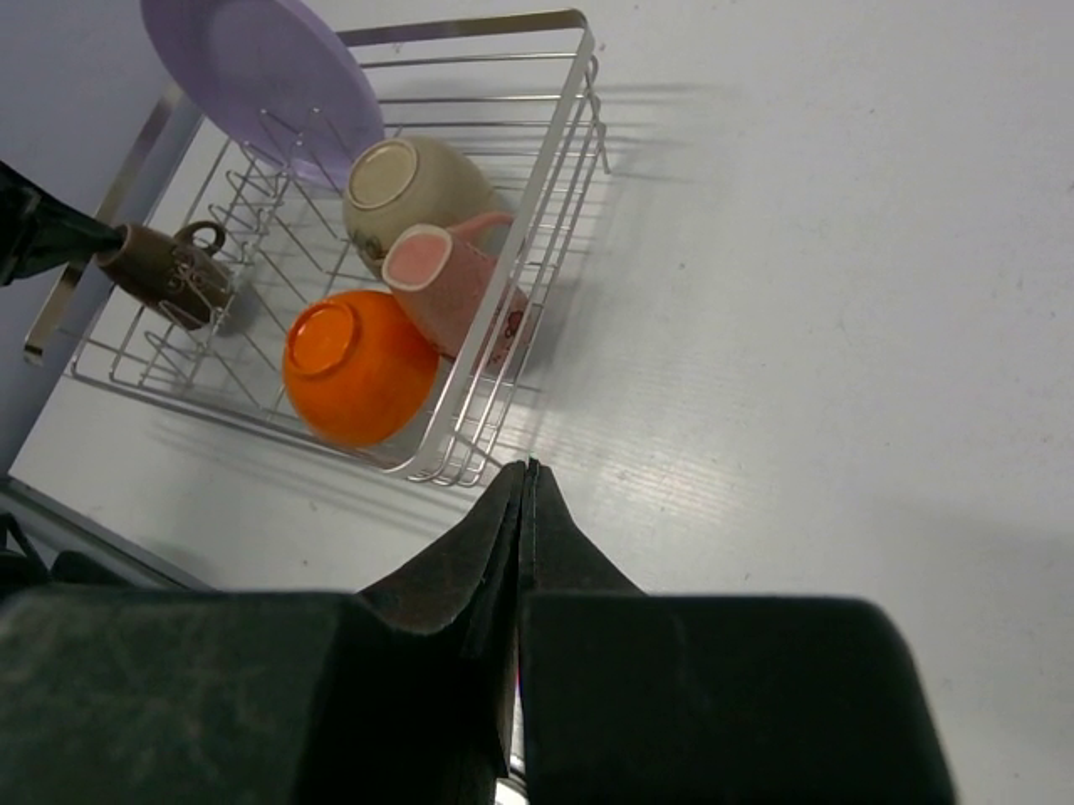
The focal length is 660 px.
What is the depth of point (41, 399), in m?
0.70
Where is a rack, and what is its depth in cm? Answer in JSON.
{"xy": [494, 84], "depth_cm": 57.7}
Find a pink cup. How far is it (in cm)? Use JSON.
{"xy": [438, 275], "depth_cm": 37.0}
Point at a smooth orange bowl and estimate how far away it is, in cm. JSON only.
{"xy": [359, 368], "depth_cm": 42.1}
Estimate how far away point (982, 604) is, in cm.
31.5
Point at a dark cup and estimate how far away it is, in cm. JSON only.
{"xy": [173, 275], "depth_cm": 53.1}
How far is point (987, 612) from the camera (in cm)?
31.3
